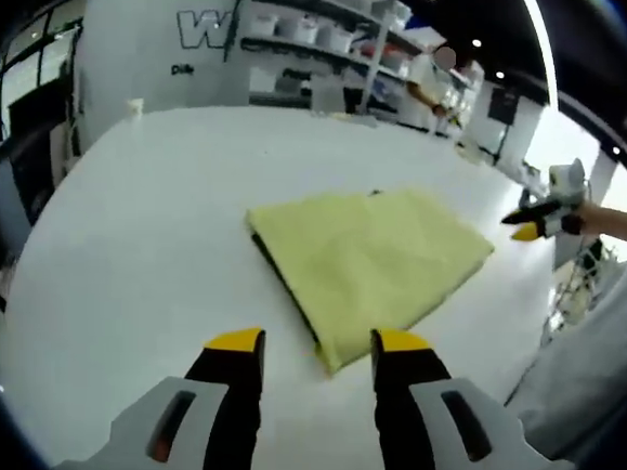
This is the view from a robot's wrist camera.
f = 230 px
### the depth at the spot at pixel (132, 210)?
Approx. 252 mm.

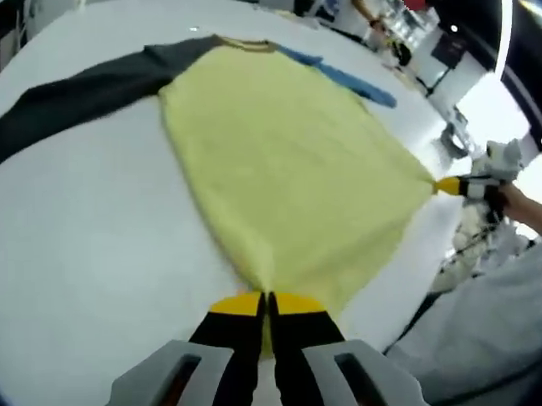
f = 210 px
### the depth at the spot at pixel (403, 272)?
Approx. 205 mm.

